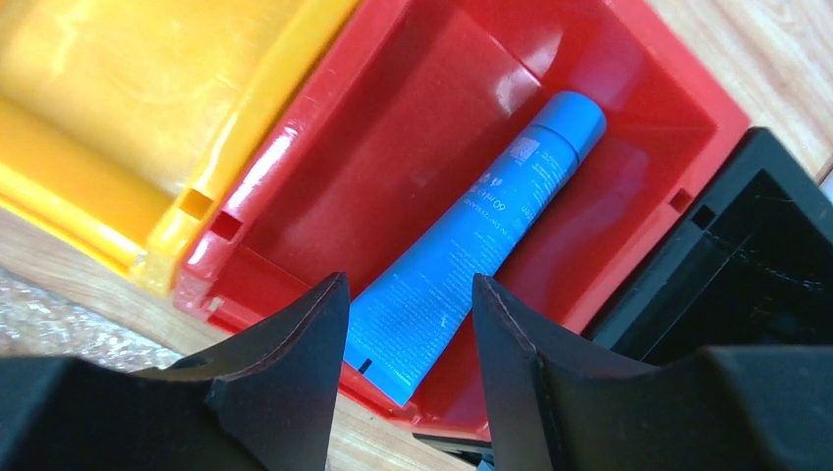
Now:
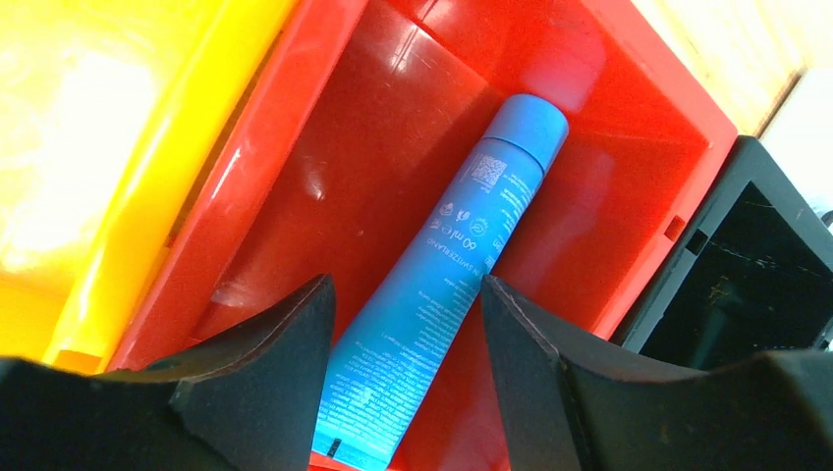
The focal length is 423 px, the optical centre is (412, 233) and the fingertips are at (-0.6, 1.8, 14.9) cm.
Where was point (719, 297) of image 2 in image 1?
[761, 317]
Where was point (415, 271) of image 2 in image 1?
[451, 225]
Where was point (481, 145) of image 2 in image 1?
[524, 130]
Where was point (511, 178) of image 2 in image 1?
[543, 154]
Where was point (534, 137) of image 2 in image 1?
[571, 125]
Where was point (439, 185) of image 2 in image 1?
[486, 162]
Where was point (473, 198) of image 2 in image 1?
[507, 169]
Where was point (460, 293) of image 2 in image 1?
[487, 247]
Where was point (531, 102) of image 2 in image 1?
[573, 97]
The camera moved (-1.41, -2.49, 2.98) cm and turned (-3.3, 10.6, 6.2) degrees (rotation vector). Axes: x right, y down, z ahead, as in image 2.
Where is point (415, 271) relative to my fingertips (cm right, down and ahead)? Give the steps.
Match in image 1: (451, 225)
Lens distortion: small
Corrected for the turn = (451, 225) rotated by (3.3, -10.6, -6.2) degrees = (370, 201)
Shift in y = 201 - 271 = -70 px
Pixels from centre = 201 - 233 = -32 px
Depth = (focal length * move down - pixels from centre * move ahead) / shift = (423 * (-2.49) - (-32) * 2.98) / (-70) = (-1053.27 - (-95.36)) / (-70) = -957.91 / (-70) = 13.7 cm
Right of the camera = (x - centre x) * depth / focal length = (415 - 412) * 13.7 / 423 = 0.1 cm
Down from the camera = (y - centre y) * depth / focal length = (271 - 233) * 13.7 / 423 = 1.2 cm
From the fingertips = (right, down, depth) - fingertips = (0.1, 1.2, 13.7) - (-0.6, 1.8, 14.9) = (0.7, -0.6, -1.2) cm
Between the fingers? maybe
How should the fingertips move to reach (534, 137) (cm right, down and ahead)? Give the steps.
Match in image 1: (571, 125)
Lens distortion: small
Corrected for the turn = (571, 125) rotated by (3.3, -10.6, -6.2) degrees = (475, 92)
Shift in x = 475 - 534 = -59 px
Pixels from centre = 475 - 412 = 63 px
Depth = (focal length * move right - pixels from centre * move ahead) / shift = (423 * (-1.41) - 63 * 2.98) / (-59) = (-596.43 - 187.74) / (-59) = -784.17 / (-59) = 13.3 cm
Right of the camera = (x - centre x) * depth / focal length = (534 - 412) * 13.3 / 423 = 3.8 cm
Down from the camera = (y - centre y) * depth / focal length = (137 - 233) * 13.3 / 423 = -3.0 cm
From the fingertips = (right, down, depth) - fingertips = (3.8, -3.0, 13.3) - (-0.6, 1.8, 14.9) = (4.4, -4.8, -1.6) cm
Between the fingers? no
